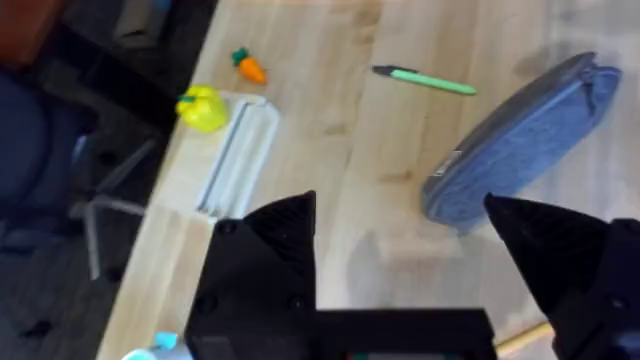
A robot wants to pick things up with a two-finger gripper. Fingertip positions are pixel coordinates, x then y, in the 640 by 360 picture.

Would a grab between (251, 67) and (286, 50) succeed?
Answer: No

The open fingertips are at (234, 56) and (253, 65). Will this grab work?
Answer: No

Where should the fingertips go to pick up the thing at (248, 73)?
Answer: [[241, 81], [264, 62]]

